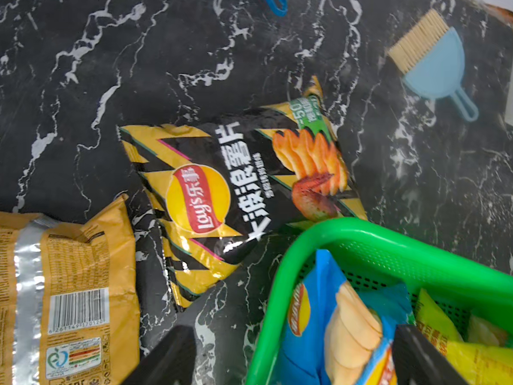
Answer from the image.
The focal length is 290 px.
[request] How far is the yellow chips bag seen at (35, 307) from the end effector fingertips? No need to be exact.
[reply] 27 centimeters.
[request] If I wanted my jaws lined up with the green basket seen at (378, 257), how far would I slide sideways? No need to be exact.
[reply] 9 centimeters right.
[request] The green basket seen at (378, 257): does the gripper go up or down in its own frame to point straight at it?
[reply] Down.
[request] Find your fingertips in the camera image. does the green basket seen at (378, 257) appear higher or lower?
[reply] Higher.
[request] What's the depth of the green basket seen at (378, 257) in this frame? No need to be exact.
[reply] 30 centimeters.
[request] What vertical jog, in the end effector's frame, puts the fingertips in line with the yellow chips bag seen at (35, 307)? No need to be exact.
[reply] 11 centimeters down.
